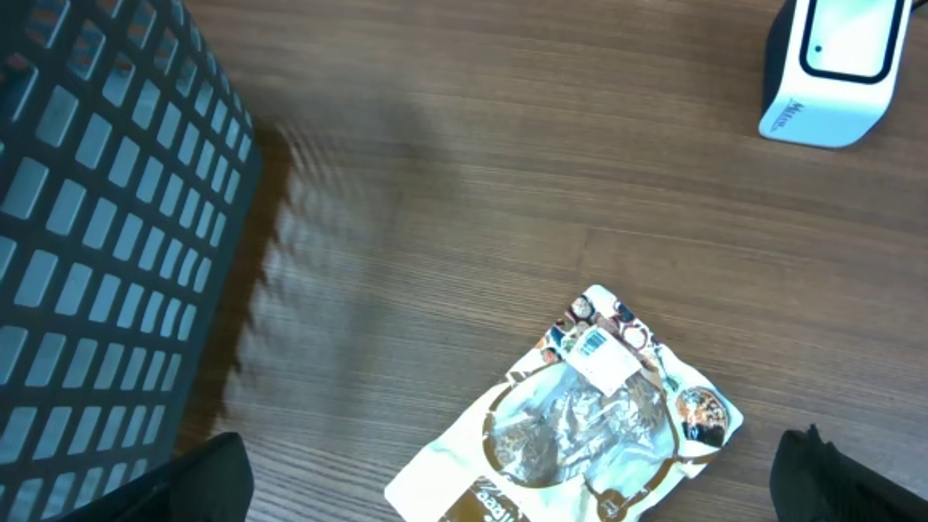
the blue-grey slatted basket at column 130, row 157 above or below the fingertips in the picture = Above
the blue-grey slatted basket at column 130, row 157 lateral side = Left
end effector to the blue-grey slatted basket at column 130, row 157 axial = 21.2cm
